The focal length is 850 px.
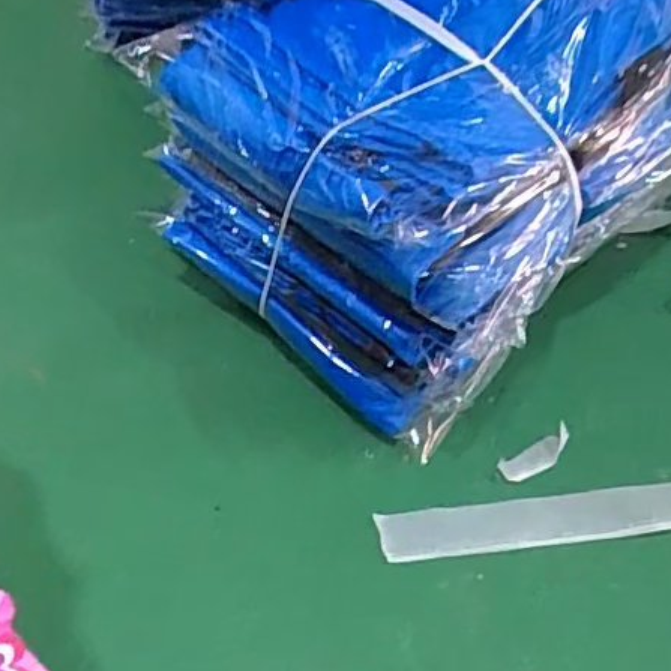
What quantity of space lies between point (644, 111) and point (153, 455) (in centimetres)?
40.5

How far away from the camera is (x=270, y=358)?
648 mm

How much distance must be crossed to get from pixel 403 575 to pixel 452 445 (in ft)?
0.328

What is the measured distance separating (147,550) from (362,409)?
0.177m

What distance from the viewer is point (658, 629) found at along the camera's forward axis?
0.531 meters

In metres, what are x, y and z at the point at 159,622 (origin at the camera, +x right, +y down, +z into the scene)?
(-0.113, 0.185, 0.534)

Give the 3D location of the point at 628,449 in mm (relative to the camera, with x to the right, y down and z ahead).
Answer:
(207, 81, 604)

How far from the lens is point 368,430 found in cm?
60.4

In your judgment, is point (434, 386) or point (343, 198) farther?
point (434, 386)

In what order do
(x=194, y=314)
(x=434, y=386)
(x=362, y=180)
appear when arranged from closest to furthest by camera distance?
1. (x=362, y=180)
2. (x=434, y=386)
3. (x=194, y=314)

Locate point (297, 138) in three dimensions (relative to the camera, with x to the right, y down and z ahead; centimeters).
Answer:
(-2.4, -12.4, 53.9)

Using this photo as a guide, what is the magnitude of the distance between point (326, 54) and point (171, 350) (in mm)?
249

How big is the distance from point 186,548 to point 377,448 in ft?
0.491

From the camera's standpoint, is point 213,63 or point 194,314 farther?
point 194,314

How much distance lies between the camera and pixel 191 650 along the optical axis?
0.526 m

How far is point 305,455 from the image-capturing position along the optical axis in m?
0.602

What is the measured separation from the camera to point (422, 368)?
0.558 m

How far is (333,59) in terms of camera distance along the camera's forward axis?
57.5 cm

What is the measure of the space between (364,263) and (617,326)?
0.249 meters

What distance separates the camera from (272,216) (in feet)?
1.899

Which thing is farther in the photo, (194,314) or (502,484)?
(194,314)

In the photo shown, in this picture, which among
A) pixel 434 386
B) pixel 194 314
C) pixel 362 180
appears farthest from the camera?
pixel 194 314

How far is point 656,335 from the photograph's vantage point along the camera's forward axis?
666 millimetres
